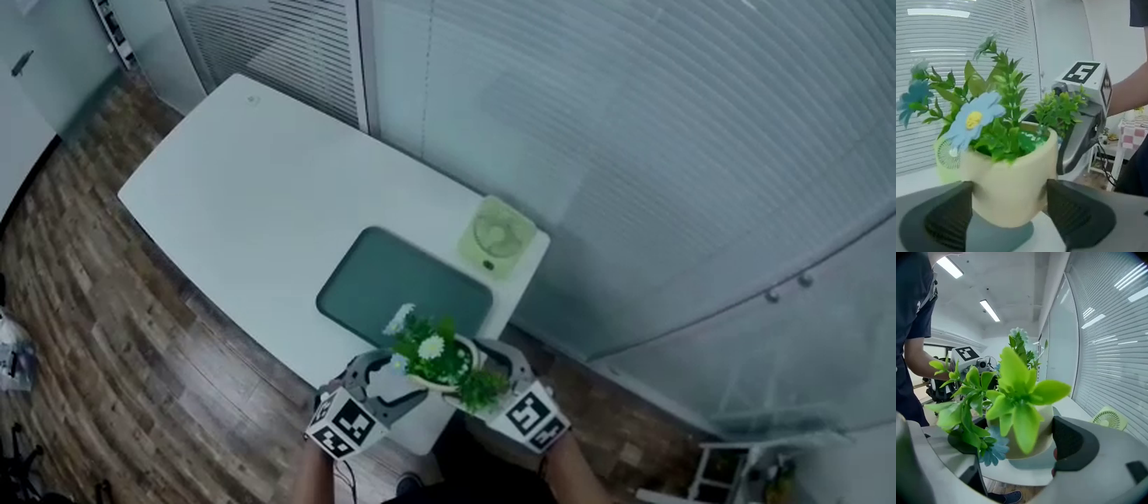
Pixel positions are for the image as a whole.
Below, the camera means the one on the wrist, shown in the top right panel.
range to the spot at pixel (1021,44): 60.3 cm
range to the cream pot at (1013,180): 7.7 cm
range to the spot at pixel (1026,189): 8.2 cm
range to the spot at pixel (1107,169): 120.9 cm
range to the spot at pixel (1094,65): 17.1 cm
